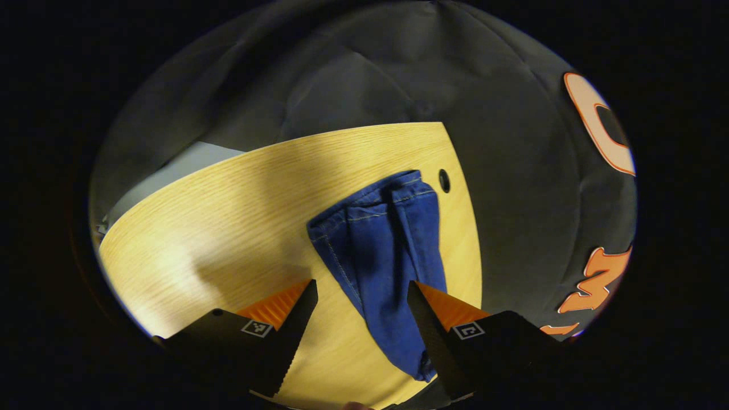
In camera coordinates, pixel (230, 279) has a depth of 11 centimetres.
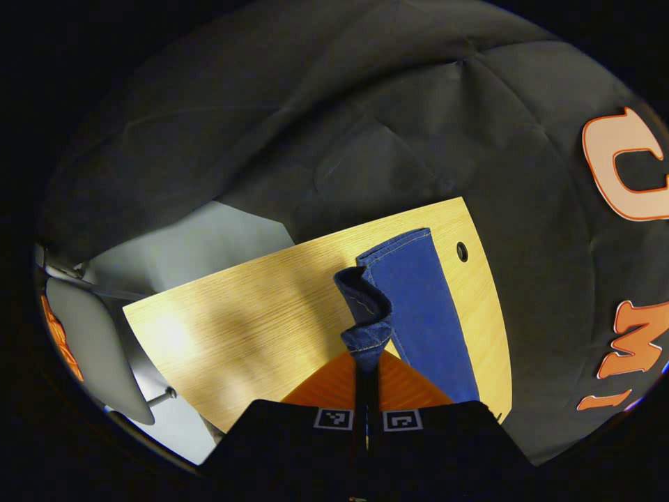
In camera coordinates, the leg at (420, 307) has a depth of 39 centimetres.
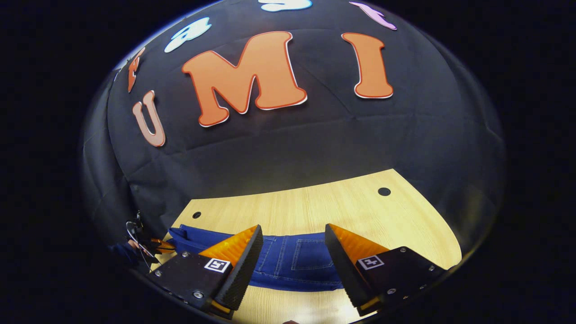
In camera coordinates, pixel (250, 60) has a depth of 28 centimetres.
